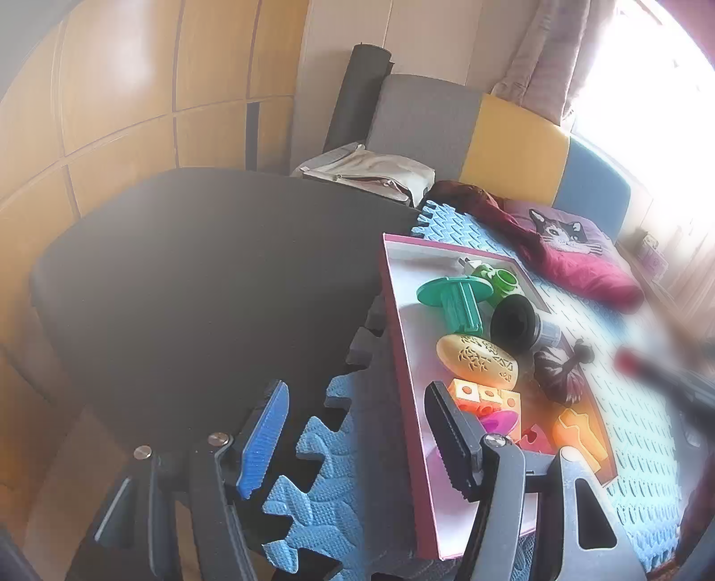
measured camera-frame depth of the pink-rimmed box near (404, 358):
0.18 metres
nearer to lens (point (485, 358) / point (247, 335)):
Point (485, 358)
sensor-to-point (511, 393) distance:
0.18 metres
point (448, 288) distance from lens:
0.24 metres
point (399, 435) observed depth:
0.17 metres
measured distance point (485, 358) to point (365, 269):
0.17 metres
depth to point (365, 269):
0.31 metres
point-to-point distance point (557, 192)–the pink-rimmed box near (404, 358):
1.04 metres
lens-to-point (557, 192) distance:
0.75 metres
